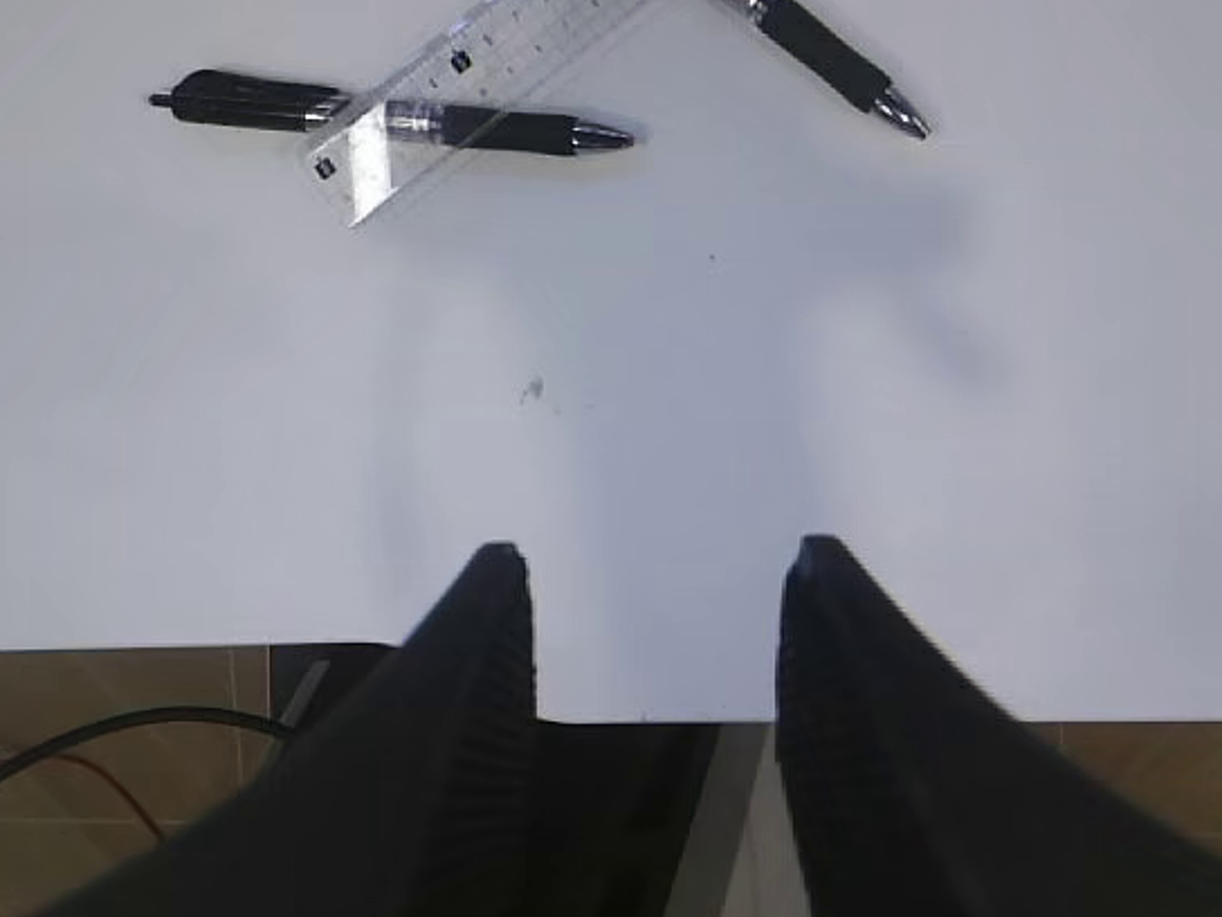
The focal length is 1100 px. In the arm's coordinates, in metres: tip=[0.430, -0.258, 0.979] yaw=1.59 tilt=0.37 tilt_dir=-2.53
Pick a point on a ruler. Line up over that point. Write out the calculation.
Ruler: at (560, 7)
Going straight down, the gripper lands at: (779, 354)
Offset right in the picture ≈ -0.060 m
Offset up in the picture ≈ 0.094 m
Picture right, in the arm's axes = (cos(yaw), sin(yaw)) = (cos(1.59), sin(1.59)) = (-0.019, 1.000)
Picture up, in the arm's axes = (-sin(yaw), cos(yaw)) = (-1.000, -0.019)
Move = offset right × picture right + offset up × picture up = -0.060 × (-0.019, 1.000) + 0.094 × (-1.000, -0.019) = (-0.093, -0.062) m
Goal = tip + move = (0.430, -0.258) + (-0.093, -0.062) = (0.337, -0.320) m
Distance to move = √((-0.093)² + (-0.062)²) = 0.112 m
Lined up before the move (within 0.02 m)? 0.112 ≥ 0.02, so no
